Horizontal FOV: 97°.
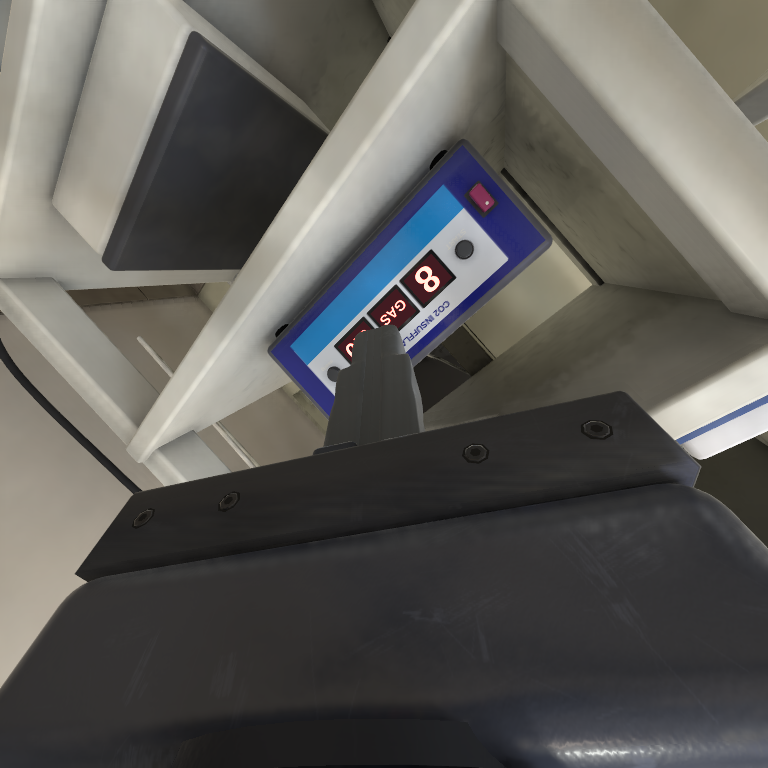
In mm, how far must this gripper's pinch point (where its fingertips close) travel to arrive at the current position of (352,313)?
201

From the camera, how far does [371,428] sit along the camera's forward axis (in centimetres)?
9.5

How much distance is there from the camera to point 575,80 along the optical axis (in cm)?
19.0

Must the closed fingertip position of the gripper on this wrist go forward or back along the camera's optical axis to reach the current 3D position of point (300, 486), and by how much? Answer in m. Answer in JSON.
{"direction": "back", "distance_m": 0.089}

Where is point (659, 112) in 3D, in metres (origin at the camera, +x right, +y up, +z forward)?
(0.148, 0.146, 0.179)

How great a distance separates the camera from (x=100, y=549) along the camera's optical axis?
6.8 centimetres

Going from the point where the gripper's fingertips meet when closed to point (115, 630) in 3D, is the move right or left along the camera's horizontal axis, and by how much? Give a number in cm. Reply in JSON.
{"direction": "left", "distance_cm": 4.0}

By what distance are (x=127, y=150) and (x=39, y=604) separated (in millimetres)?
697

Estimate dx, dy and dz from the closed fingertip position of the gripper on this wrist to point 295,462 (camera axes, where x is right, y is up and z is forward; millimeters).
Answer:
(-18, -34, -82)

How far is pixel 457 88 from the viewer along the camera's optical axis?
0.245 meters

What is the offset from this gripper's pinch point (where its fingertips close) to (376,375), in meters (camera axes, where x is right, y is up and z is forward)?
(-0.001, -0.014, -0.038)

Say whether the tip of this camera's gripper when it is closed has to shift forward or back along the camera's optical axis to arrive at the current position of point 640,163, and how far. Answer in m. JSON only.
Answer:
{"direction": "forward", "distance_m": 0.042}

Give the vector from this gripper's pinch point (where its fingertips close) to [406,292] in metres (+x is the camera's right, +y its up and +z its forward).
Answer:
(0.024, 0.073, 0.175)

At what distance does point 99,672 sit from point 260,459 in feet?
3.374

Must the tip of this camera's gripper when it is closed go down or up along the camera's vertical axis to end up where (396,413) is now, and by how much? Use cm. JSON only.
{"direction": "down", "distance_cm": 2.6}

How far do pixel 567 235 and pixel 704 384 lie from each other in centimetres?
41.1

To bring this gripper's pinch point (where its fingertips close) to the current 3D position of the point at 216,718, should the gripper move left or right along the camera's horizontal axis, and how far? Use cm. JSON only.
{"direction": "left", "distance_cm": 1.8}

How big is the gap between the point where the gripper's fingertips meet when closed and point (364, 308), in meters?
0.198

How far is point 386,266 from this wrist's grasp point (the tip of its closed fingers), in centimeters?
20.0

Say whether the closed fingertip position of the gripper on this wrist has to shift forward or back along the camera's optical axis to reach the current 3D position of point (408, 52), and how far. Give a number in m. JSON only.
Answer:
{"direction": "forward", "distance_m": 0.043}
